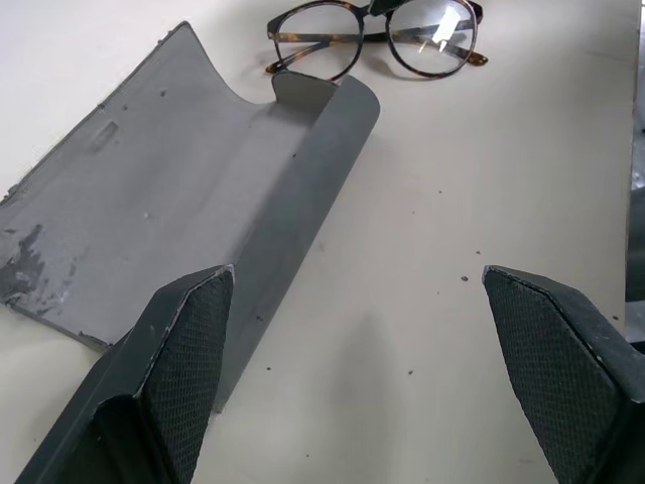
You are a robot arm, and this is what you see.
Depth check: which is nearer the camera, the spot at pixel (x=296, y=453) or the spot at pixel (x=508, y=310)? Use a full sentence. Measured from the camera, the closer of the spot at pixel (x=296, y=453) and the spot at pixel (x=508, y=310) is the spot at pixel (x=508, y=310).
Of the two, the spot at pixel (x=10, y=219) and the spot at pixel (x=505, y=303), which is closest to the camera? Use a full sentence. Between the spot at pixel (x=505, y=303) and the spot at pixel (x=10, y=219), the nearer to the camera turns out to be the spot at pixel (x=505, y=303).
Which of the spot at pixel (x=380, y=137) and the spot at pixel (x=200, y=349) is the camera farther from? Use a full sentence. Of the spot at pixel (x=380, y=137) and the spot at pixel (x=200, y=349), the one sitting further away is the spot at pixel (x=380, y=137).
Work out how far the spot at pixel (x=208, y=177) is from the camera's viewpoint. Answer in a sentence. The camera's distance to the spot at pixel (x=208, y=177) comes out to 19.9 cm.
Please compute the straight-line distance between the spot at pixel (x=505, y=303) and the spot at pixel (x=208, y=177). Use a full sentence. The distance of the spot at pixel (x=505, y=303) from the spot at pixel (x=208, y=177) is about 15.3 cm.
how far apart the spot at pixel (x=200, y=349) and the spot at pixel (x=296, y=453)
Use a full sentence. Measured point to point, the spot at pixel (x=200, y=349) and the spot at pixel (x=296, y=453) are 7.2 cm apart.
